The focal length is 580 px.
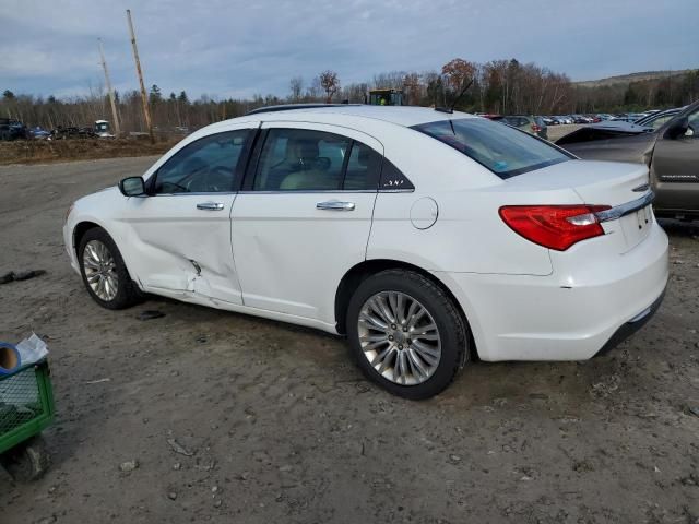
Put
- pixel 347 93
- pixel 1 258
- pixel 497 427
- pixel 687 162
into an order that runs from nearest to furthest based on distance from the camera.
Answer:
pixel 497 427 → pixel 687 162 → pixel 1 258 → pixel 347 93

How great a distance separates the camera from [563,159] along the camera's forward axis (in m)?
3.79

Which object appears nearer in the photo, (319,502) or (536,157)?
(319,502)

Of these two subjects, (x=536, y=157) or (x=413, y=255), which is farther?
(x=536, y=157)

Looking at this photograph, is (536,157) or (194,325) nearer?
(536,157)

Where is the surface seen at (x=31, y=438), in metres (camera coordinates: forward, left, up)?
(2.77, 1.51, -0.84)

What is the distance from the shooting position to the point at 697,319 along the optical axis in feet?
14.5

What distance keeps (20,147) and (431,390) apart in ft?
111

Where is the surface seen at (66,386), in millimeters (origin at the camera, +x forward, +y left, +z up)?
(3764, 1831, -808)

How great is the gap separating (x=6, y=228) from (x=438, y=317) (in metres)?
9.53

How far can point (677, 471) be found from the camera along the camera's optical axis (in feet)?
8.70

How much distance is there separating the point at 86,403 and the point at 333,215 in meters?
1.88

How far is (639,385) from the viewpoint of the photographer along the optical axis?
3.43 metres

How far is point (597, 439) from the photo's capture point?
9.60ft

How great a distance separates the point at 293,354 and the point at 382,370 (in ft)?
2.90

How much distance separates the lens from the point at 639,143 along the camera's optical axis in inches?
273

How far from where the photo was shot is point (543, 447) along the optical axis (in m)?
2.89

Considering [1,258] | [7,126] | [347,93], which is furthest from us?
[347,93]

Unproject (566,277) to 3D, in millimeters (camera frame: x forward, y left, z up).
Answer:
(2768, -1030, -75)

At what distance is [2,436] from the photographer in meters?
2.57

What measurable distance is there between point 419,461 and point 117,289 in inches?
130

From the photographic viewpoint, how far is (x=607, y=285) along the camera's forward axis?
2.80 metres

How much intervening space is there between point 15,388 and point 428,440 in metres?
1.98
